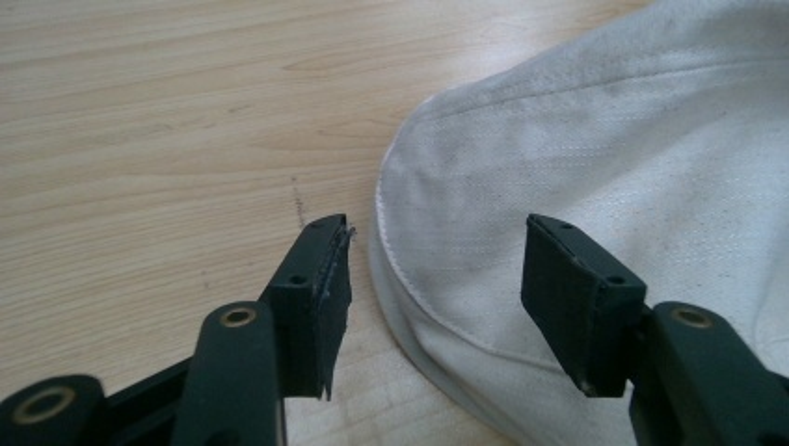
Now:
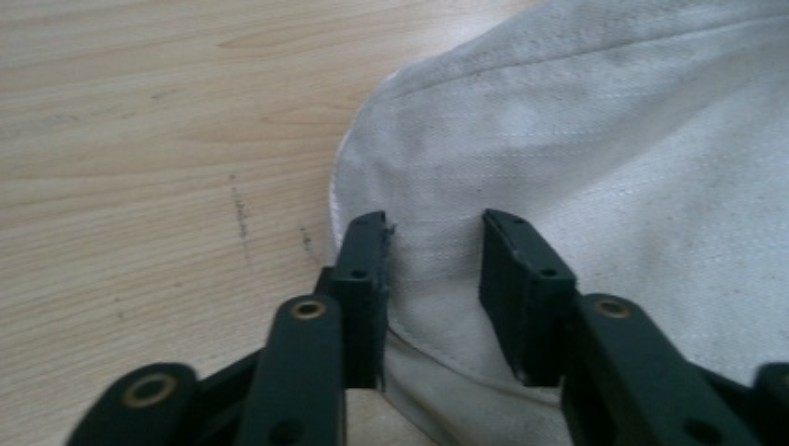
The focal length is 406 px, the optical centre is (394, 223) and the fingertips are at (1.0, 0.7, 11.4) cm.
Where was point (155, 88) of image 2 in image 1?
[231, 103]
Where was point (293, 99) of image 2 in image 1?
[344, 115]
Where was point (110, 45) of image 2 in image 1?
[195, 67]
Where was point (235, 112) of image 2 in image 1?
[296, 125]
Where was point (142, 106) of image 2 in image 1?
[220, 118]
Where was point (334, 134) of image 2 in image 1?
[377, 146]
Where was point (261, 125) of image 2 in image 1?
[317, 136]
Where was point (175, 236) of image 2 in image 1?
[248, 225]
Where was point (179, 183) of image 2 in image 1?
[251, 182]
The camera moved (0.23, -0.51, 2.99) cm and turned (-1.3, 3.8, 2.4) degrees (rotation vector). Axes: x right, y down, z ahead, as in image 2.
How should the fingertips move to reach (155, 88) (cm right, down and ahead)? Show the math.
Match in image 1: (231, 103)
Lens distortion: small
With the camera's turn undone = (231, 103) rotated by (1.3, -3.8, -2.4) degrees = (192, 97)
Shift in x = 192 - 155 = 37 px
Pixels from centre = 192 - 394 = -202 px
Depth = (focal length * move right - pixels from centre * move ahead) / shift = (406 * 0.23 - (-202) * 2.99) / 37 = (93.38 - (-603.98)) / 37 = 697.36 / 37 = 18.8 cm
Right of the camera = (x - centre x) * depth / focal length = (155 - 394) * 18.8 / 406 = -11.1 cm
Down from the camera = (y - centre y) * depth / focal length = (88 - 223) * 18.8 / 406 = -6.3 cm
Offset = (right, down, depth) - fingertips = (-11.1, -6.3, 18.8) - (1.0, 0.7, 11.4) = (-12.1, -7.0, 7.4) cm
Between the fingers? no
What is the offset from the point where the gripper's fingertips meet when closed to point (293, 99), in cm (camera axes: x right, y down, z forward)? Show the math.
Match in image 1: (344, 115)
Lens distortion: small
With the camera's turn undone = (344, 115) rotated by (1.3, -3.8, -2.4) degrees = (311, 107)
Shift in x = 311 - 293 = 18 px
Pixels from centre = 311 - 394 = -83 px
Depth = (focal length * move right - pixels from centre * move ahead) / shift = (406 * 0.23 - (-83) * 2.99) / 18 = (93.38 - (-248.17)) / 18 = 341.55 / 18 = 19.0 cm
Right of the camera = (x - centre x) * depth / focal length = (293 - 394) * 19.0 / 406 = -4.7 cm
Down from the camera = (y - centre y) * depth / focal length = (99 - 223) * 19.0 / 406 = -5.8 cm
Offset = (right, down, depth) - fingertips = (-4.7, -5.8, 19.0) - (1.0, 0.7, 11.4) = (-5.7, -6.5, 7.6) cm
Between the fingers? no
